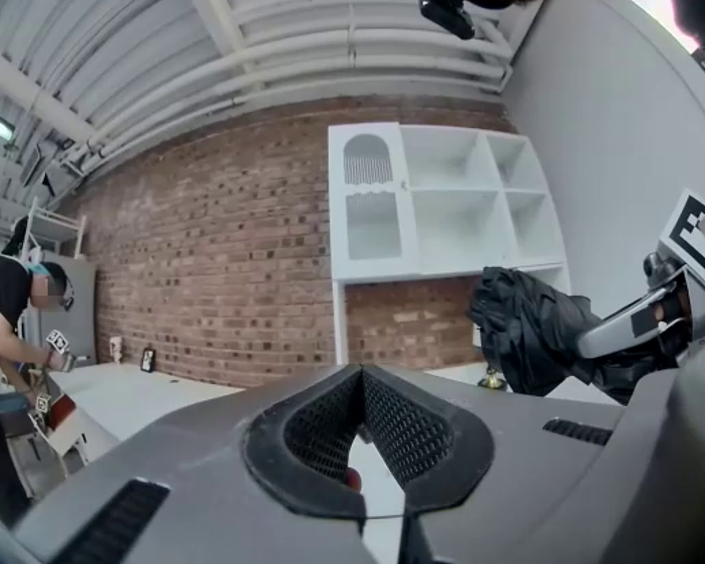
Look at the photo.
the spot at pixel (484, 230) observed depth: 32 inches
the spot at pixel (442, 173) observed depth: 36 inches
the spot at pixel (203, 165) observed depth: 42 inches
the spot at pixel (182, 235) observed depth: 41 inches
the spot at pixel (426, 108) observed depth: 40 inches
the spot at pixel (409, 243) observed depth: 26 inches
